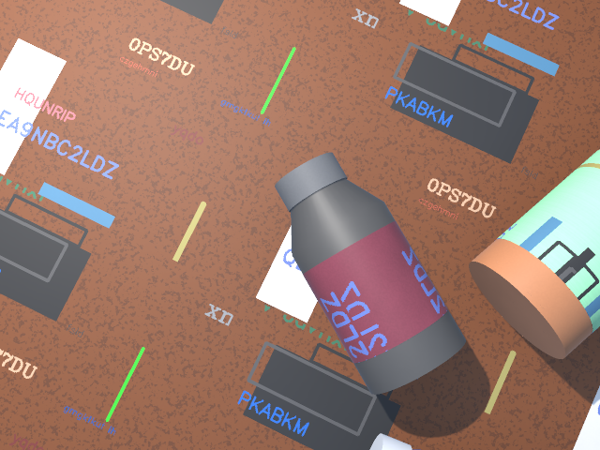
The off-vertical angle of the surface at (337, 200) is 60°.
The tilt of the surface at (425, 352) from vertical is 84°.
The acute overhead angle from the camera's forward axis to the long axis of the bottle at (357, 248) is 31°.
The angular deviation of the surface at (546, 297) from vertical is 85°.
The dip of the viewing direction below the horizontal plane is 83°.
